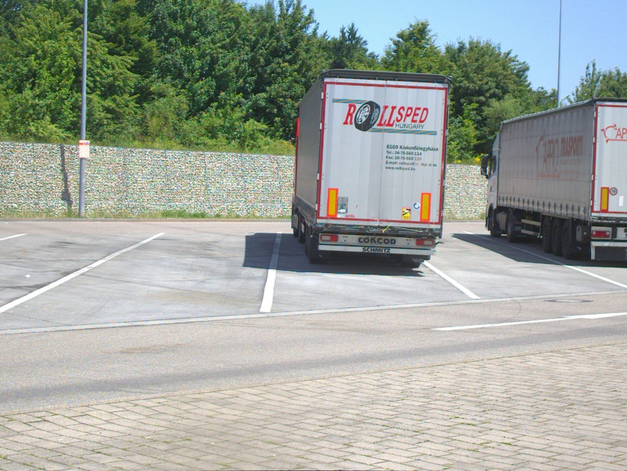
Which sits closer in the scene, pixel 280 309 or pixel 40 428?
pixel 40 428

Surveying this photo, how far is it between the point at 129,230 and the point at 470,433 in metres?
32.1

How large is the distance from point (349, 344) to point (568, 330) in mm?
3392

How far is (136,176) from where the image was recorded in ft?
165

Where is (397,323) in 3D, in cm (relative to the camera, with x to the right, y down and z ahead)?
(110, 113, 1741)

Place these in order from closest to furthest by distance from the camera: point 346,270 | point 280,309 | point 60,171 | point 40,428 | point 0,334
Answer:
point 40,428
point 0,334
point 280,309
point 346,270
point 60,171

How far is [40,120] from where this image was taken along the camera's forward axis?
5041 cm

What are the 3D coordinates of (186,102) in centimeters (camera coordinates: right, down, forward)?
(-510, -531, 5390)

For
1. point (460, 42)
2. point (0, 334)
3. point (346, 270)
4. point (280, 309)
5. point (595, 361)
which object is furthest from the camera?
point (460, 42)

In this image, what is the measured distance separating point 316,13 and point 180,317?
4652cm

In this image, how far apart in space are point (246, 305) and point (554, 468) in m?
12.7

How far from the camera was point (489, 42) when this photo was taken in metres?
73.4

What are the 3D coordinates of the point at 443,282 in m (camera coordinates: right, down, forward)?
(2.48, 0.90, 25.72)

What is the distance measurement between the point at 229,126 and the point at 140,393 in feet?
154

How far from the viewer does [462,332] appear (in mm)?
16081

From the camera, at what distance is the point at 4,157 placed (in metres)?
46.2

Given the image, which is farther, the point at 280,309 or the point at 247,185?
the point at 247,185

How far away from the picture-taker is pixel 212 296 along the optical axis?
2103 cm

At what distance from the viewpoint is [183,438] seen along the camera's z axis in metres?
7.94

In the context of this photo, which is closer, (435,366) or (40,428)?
(40,428)

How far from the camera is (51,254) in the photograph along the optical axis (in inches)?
1121

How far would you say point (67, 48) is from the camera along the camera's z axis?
51.5 metres

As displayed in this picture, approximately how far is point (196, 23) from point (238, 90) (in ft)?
11.0
